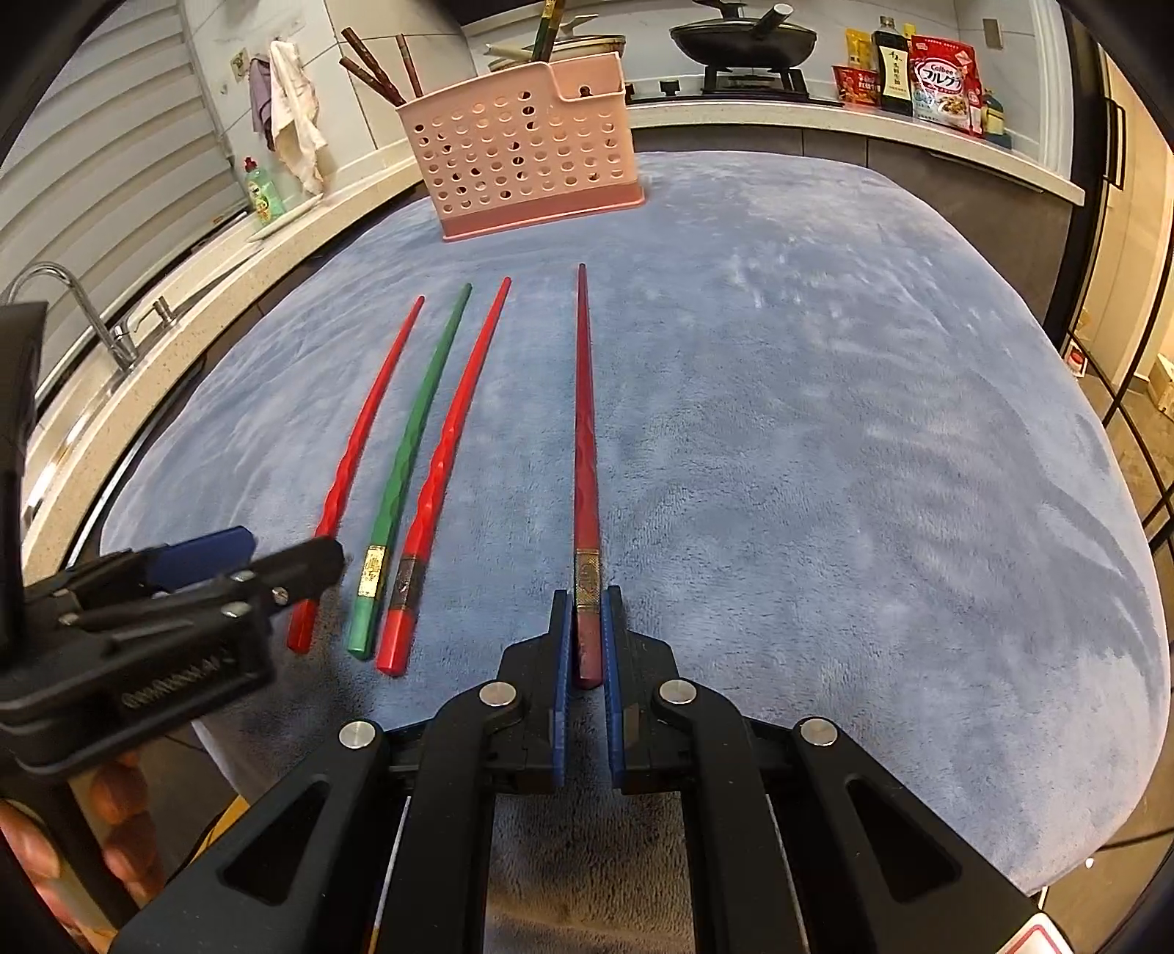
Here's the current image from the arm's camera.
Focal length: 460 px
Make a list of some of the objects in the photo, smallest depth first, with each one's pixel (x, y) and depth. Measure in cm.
- bright red chopstick: [393, 652]; 12.2 cm
- bright red chopstick: [299, 635]; 13.0 cm
- green chopstick: [364, 616]; 13.0 cm
- bright red chopstick: [587, 536]; 13.7 cm
- pink plastic basket: [524, 144]; 28.0 cm
- green dish soap bottle: [265, 199]; 71.7 cm

